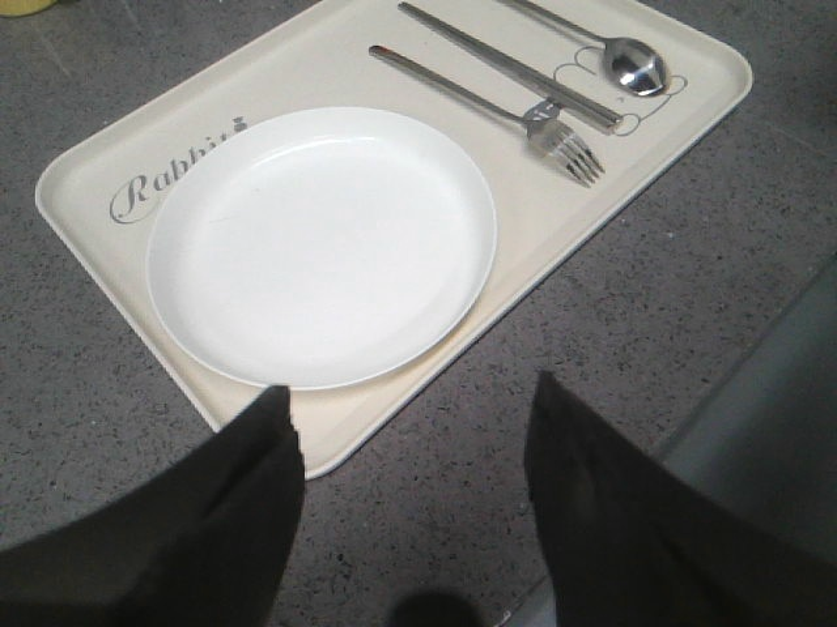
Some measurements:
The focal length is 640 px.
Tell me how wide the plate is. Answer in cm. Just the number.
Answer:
18.3
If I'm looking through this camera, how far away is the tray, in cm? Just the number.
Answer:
39.0
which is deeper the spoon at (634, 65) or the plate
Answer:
spoon
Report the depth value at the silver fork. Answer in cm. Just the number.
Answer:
37.0
